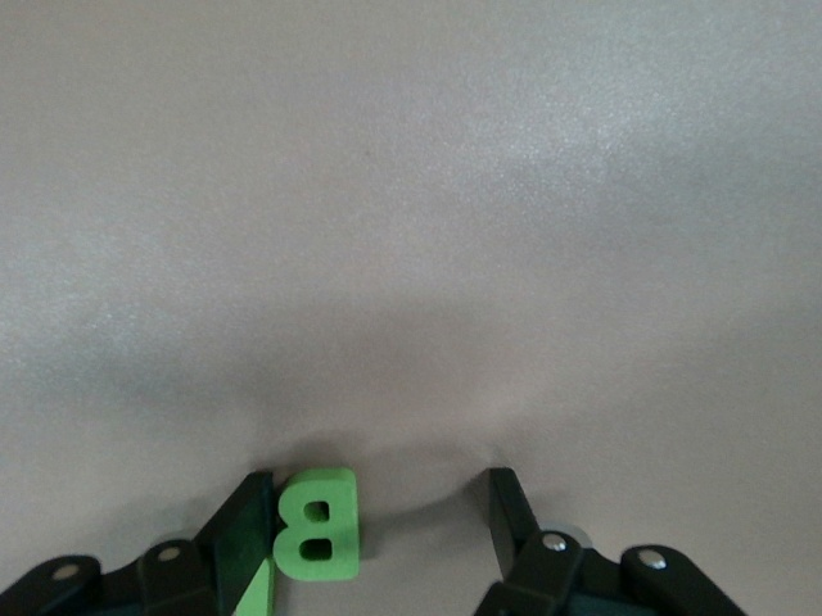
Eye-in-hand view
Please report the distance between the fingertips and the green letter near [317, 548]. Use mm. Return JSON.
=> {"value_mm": 27}
